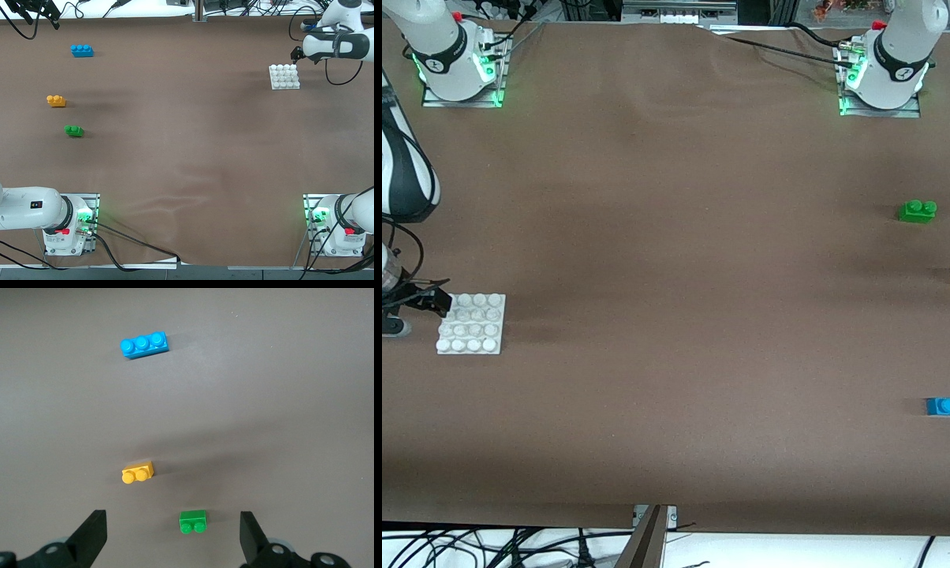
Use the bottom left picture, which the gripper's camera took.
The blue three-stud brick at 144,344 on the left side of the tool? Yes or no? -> yes
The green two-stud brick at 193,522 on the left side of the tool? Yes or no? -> no
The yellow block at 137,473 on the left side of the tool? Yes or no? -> yes
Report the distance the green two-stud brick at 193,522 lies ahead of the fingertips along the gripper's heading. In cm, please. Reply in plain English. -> The approach depth from the fingertips to the green two-stud brick at 193,522 is about 35.3 centimeters.
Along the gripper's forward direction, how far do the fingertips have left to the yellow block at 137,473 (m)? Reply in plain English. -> The fingertips would come level with the yellow block at 137,473 after a forward move of 0.331 meters.
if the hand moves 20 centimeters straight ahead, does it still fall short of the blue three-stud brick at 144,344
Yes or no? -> yes
